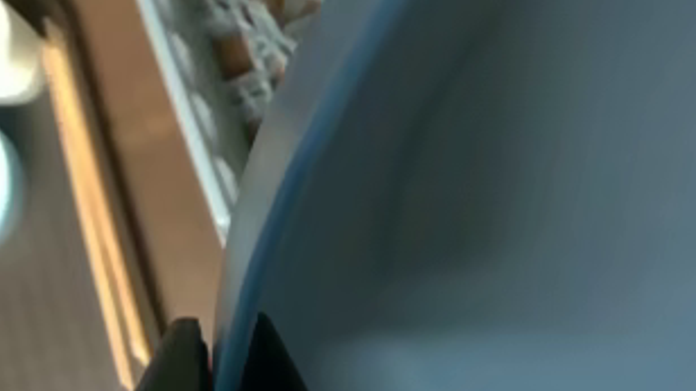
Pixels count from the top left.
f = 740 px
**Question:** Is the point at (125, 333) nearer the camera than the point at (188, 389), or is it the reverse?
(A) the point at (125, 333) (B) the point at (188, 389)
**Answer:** (B) the point at (188, 389)

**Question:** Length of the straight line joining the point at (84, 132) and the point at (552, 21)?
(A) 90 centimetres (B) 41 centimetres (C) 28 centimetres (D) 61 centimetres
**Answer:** (B) 41 centimetres

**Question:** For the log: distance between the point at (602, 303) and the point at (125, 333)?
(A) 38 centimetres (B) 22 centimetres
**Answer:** (A) 38 centimetres

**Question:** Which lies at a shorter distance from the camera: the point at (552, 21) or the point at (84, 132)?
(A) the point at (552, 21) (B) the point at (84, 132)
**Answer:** (A) the point at (552, 21)

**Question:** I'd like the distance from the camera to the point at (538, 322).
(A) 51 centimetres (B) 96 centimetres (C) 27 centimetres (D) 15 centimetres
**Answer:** (D) 15 centimetres

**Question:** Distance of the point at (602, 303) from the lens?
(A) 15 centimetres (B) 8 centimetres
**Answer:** (A) 15 centimetres

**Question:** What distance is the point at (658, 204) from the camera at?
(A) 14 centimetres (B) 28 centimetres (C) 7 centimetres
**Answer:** (A) 14 centimetres

